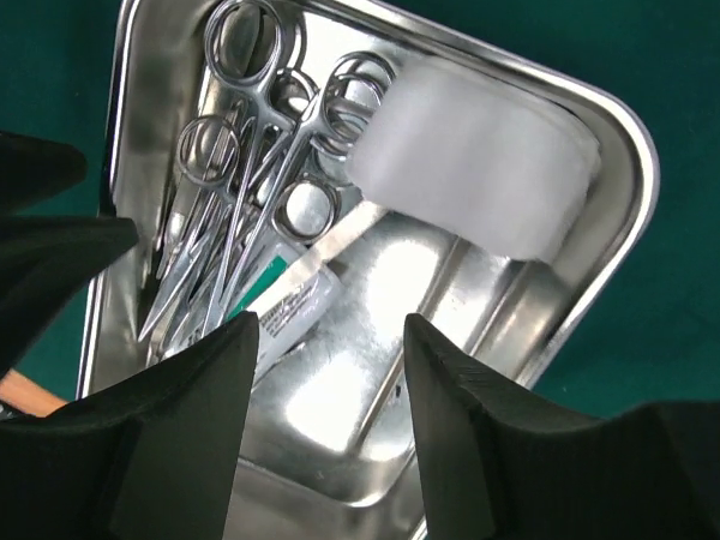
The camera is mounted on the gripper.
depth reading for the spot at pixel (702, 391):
7.6 inches.
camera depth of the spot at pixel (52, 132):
7.6 inches.
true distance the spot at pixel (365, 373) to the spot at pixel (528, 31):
6.0 inches.
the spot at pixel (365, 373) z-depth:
8.6 inches.
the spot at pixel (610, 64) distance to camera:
6.0 inches.
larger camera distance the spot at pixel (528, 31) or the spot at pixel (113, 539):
The spot at pixel (528, 31).
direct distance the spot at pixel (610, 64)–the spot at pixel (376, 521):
9.1 inches.
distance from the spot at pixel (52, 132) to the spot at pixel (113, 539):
7.3 inches.
